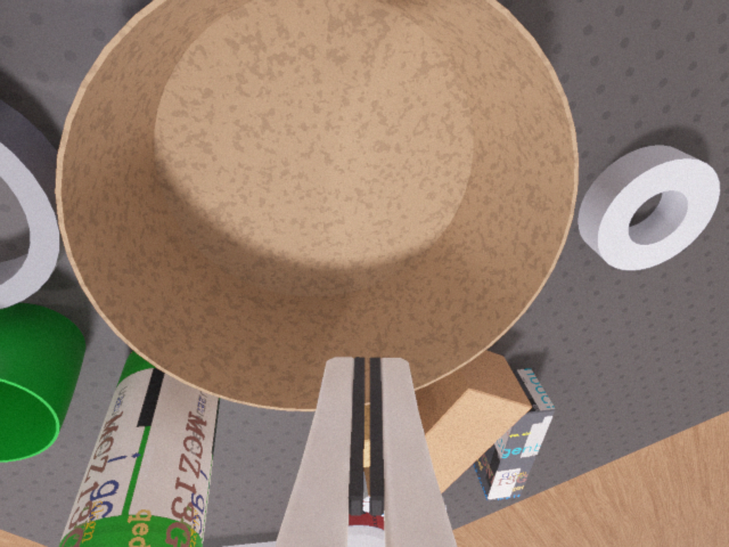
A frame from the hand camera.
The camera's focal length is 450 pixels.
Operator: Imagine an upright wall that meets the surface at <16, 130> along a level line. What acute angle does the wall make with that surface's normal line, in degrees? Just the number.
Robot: 90
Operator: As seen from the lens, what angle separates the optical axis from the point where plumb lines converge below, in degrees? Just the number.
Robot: 36
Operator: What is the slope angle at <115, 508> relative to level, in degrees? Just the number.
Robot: 90
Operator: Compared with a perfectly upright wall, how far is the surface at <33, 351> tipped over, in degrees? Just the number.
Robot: 4
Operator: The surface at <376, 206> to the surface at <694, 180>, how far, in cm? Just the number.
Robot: 15.8
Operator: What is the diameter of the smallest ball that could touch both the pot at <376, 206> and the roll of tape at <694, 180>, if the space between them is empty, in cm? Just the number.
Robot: 6.2
